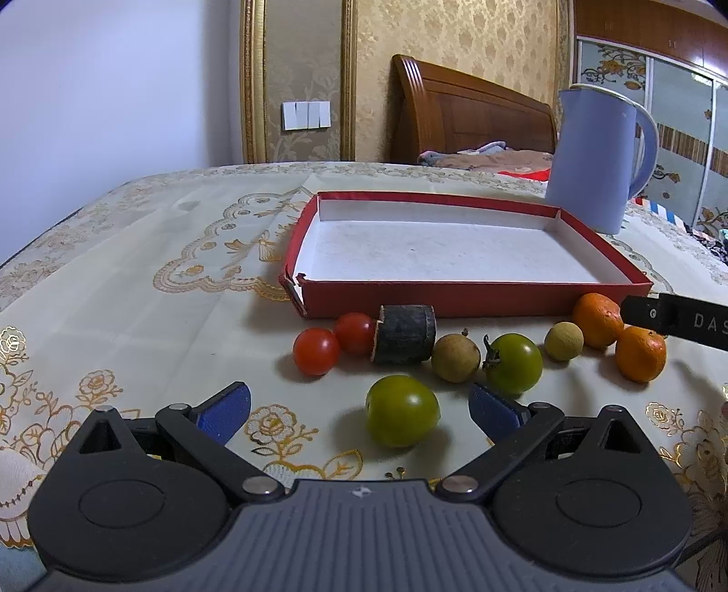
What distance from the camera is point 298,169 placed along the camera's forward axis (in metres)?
0.63

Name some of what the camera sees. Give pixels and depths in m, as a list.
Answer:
- red box [455,308]: 0.227 m

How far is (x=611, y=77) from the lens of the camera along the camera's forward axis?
2090 mm

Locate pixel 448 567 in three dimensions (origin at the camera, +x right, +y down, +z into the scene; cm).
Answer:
(1.3, 4.0, 3.9)

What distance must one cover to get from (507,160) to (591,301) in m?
1.37

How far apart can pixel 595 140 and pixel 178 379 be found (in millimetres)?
584

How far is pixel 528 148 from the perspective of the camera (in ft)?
5.98

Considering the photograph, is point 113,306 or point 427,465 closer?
point 427,465

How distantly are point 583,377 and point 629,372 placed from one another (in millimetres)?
39

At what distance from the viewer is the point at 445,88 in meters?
1.23

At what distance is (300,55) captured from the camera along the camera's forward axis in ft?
2.70

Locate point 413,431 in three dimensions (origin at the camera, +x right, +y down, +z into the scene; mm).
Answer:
(23, 55, 139)

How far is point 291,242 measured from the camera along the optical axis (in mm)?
256

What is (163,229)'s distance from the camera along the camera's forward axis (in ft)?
1.21

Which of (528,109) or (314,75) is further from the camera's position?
(528,109)

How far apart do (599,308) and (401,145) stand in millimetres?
1209

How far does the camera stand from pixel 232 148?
90.7 cm

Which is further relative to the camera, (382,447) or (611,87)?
(611,87)
